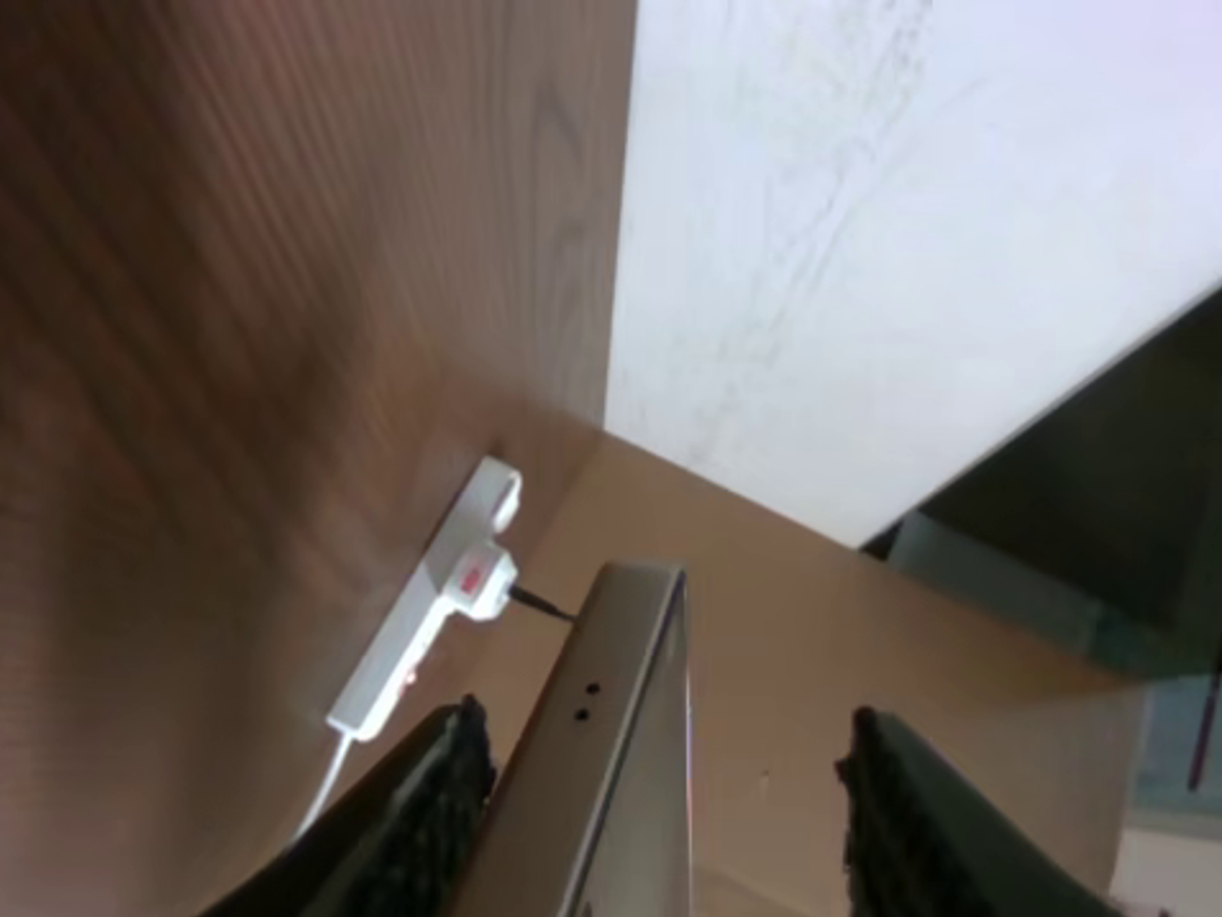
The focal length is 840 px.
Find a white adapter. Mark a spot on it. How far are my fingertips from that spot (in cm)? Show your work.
Where the fingertips would meet: pixel (685, 756), depth ~ 9.5 cm
White adapter: pixel (462, 580), depth ~ 55.5 cm
Forward = object depth - fingertip depth = 55.5 - 9.5 = 46.0 cm
Right of the fingertips ~ -15.4 cm
Down from the fingertips ~ 4.5 cm
Straight-line distance = sqrt(forward**2 + right**2 + down**2) = sqrt(46.0**2 + (-15.4)**2 + 4.5**2) = 48.7 cm
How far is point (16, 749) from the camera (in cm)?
25.8
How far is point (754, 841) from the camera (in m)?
0.921
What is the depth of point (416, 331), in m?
0.395
